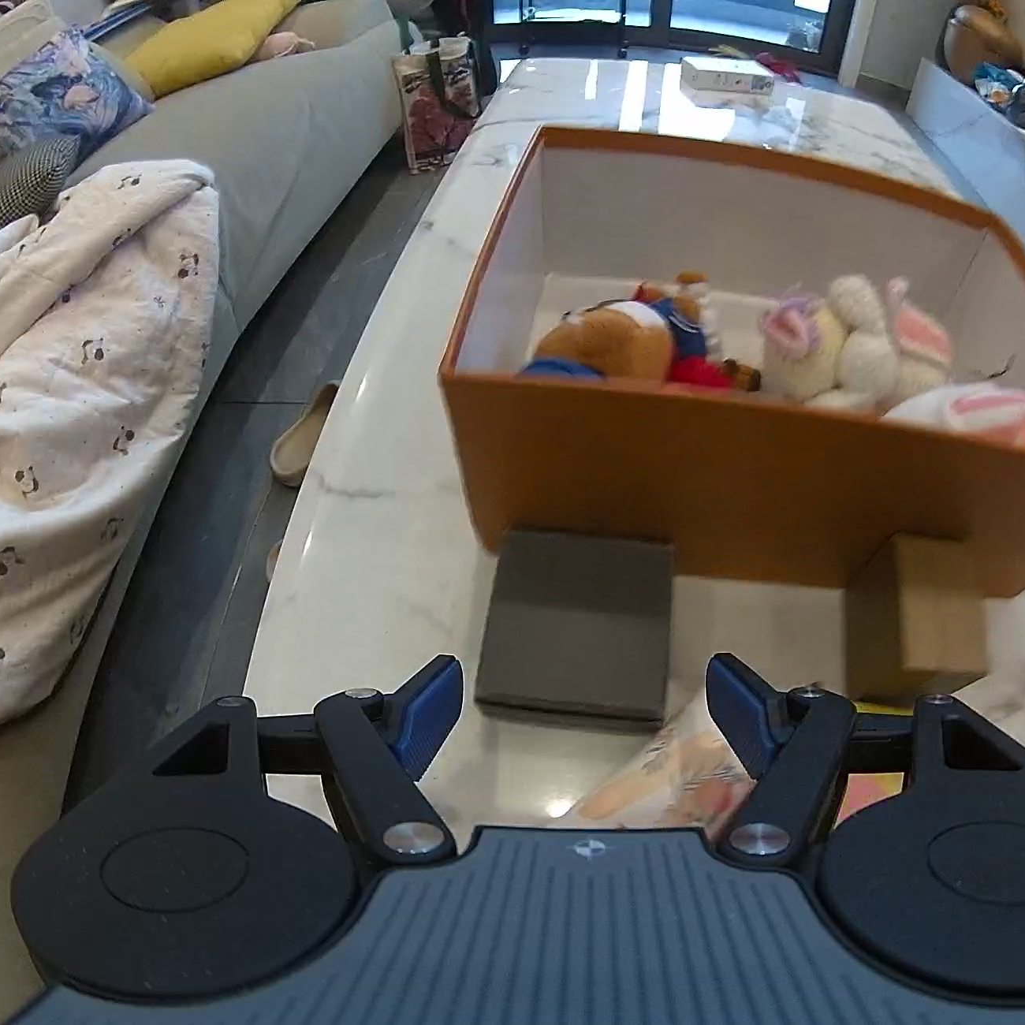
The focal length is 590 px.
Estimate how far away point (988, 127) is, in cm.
128.6
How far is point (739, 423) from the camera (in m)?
0.18
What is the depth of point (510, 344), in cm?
27.8
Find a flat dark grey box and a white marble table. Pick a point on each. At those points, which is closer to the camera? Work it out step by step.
Flat dark grey box: at (576, 622), depth ≈ 22.3 cm
White marble table: at (396, 474), depth ≈ 29.4 cm
Depths: 22.3 < 29.4
Closer: flat dark grey box
